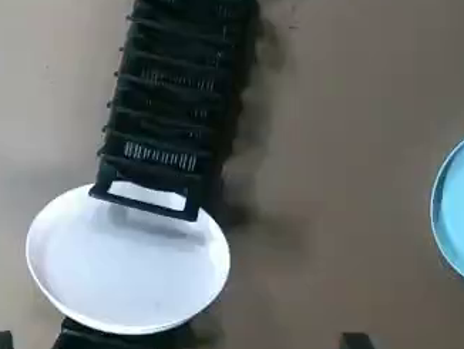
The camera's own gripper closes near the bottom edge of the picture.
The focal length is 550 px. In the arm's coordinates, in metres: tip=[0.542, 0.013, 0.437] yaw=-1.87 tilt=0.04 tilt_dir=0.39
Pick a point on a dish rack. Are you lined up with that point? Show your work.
Dish rack: at (191, 34)
Where the gripper would land: (214, 162)
Offset right in the picture ≈ -0.021 m
Offset up in the picture ≈ 0.130 m
Picture right, in the arm's axes = (cos(yaw), sin(yaw)) = (cos(-1.87), sin(-1.87)) = (-0.295, -0.956)
Picture up, in the arm's axes = (-sin(yaw), cos(yaw)) = (0.956, -0.295)
Move = offset right * picture right + offset up * picture up = -0.021 * (-0.295, -0.956) + 0.130 * (0.956, -0.295) = (0.130, -0.018) m
New position = tip + move = (0.542, 0.013) + (0.130, -0.018) = (0.672, -0.005) m
Distance to move = sqrt(0.130^2 + (-0.018)^2) = 0.131 m
Lined up (within 0.02 m)? 0.131 >= 0.02, so no
